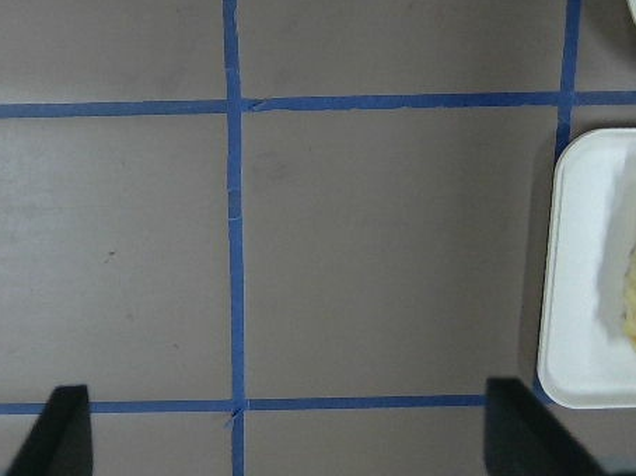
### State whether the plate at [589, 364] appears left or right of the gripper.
right

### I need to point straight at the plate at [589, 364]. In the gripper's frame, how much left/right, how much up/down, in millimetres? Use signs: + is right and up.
263, -138

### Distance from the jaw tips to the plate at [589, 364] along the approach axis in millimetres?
335

